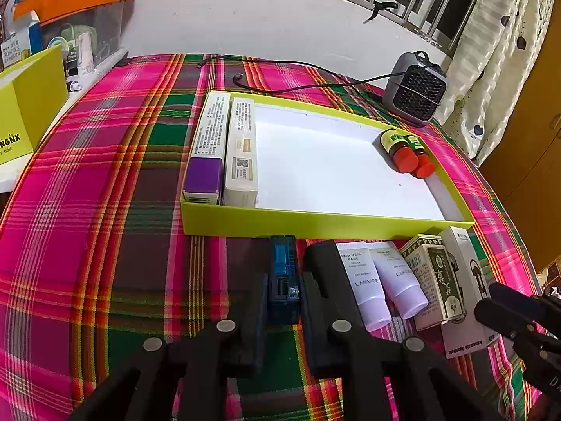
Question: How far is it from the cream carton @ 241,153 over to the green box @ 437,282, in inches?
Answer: 6.6 inches.

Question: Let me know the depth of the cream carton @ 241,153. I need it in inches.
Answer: 6.4 inches.

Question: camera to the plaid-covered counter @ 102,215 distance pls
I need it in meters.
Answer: 0.143 meters.

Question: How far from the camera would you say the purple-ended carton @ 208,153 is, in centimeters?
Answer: 15.1 centimeters.

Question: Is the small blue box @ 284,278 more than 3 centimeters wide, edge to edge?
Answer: No.

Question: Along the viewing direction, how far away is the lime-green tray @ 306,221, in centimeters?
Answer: 15.5 centimeters.

